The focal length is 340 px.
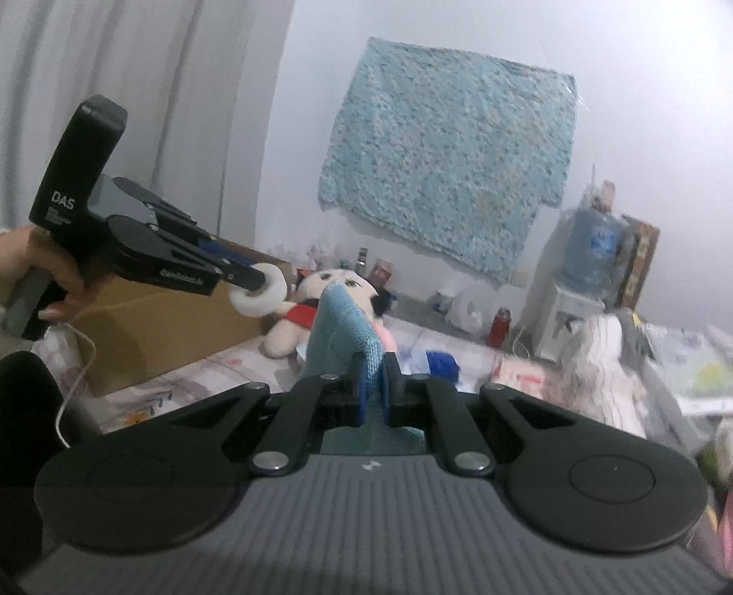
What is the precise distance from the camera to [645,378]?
38.0cm

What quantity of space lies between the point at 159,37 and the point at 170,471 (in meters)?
1.853

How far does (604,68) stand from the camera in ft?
4.227

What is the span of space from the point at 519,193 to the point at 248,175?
1471 mm

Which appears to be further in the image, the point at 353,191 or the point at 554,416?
the point at 353,191

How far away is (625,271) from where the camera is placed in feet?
4.639

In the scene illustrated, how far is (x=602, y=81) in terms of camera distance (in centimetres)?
132.7

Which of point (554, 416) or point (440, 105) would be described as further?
point (440, 105)

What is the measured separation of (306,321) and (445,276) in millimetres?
1522

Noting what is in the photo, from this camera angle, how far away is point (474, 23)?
4.977 feet

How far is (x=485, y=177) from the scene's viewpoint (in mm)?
1740

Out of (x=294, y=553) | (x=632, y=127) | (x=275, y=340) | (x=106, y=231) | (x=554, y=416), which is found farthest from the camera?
(x=632, y=127)

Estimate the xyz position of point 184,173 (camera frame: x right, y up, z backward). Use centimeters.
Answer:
(-97.1, 54.6, -148.3)

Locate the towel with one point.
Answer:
[341, 330]

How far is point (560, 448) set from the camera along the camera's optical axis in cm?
5.3

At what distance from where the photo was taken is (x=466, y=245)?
6.082 feet

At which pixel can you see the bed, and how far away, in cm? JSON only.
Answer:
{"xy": [220, 366], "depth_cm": 44.7}

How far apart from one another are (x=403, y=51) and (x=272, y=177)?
1.147 meters

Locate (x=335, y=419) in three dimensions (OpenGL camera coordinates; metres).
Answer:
(-0.010, -0.039, -0.085)
